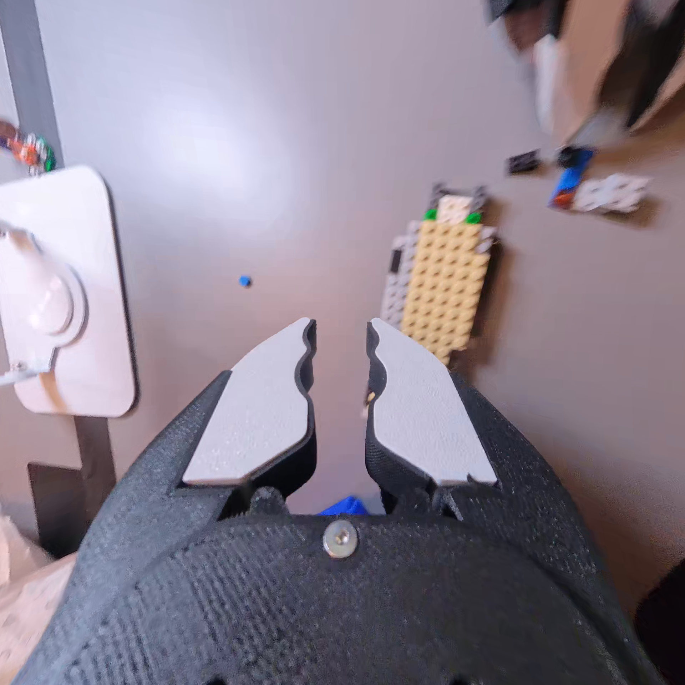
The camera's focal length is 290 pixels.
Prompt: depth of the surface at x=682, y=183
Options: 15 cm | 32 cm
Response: 15 cm

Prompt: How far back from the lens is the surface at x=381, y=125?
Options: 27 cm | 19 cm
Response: 19 cm

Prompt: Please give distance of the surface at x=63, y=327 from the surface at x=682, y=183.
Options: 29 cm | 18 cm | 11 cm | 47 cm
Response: 47 cm

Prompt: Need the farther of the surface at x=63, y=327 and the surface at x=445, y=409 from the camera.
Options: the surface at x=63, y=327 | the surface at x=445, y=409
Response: the surface at x=63, y=327

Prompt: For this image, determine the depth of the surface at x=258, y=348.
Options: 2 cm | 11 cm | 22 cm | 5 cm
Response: 11 cm

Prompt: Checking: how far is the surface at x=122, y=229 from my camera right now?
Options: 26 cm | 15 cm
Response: 26 cm

